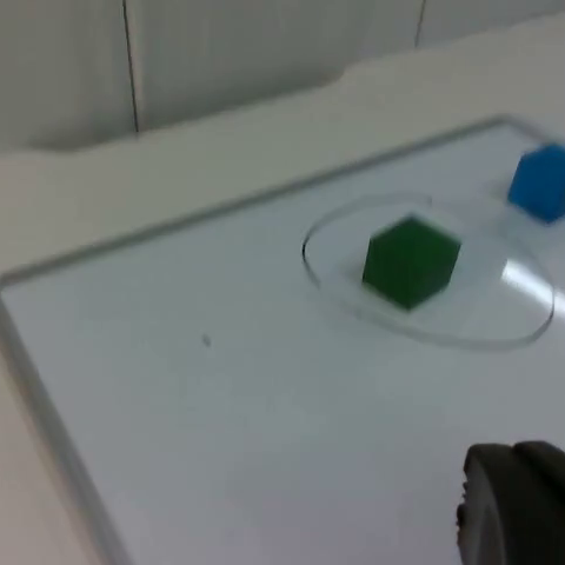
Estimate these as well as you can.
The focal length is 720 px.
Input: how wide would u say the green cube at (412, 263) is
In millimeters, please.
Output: 73 millimeters
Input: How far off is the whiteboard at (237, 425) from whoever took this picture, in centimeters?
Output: 48.3 centimeters
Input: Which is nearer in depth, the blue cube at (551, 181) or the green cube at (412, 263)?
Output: The green cube
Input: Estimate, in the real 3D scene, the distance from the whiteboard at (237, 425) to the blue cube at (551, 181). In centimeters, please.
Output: 36.6 centimeters
